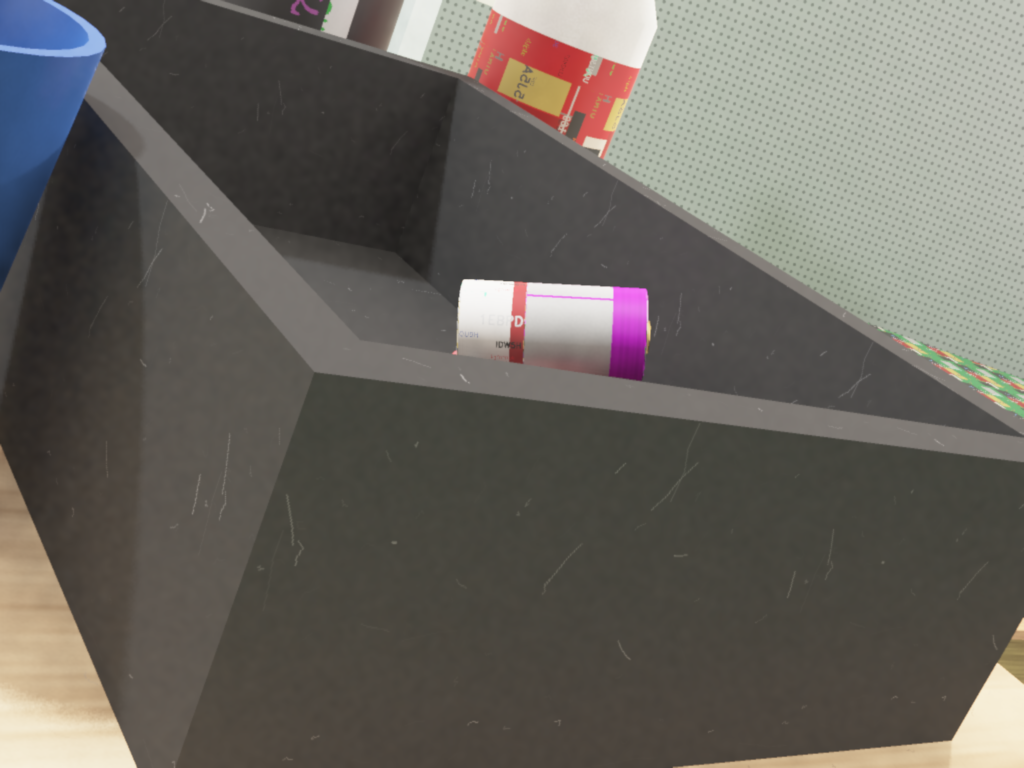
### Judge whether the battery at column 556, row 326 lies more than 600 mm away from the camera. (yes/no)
no

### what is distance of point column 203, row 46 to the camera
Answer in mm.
It's about 440 mm away.

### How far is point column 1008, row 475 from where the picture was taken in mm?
Looks like 271 mm.

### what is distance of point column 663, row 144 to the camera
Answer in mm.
It's roughly 3907 mm from the lens.

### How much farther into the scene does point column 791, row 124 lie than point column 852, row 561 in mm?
Point column 791, row 124 is 3661 mm farther back.

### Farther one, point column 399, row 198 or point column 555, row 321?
Point column 399, row 198 is the farther one.

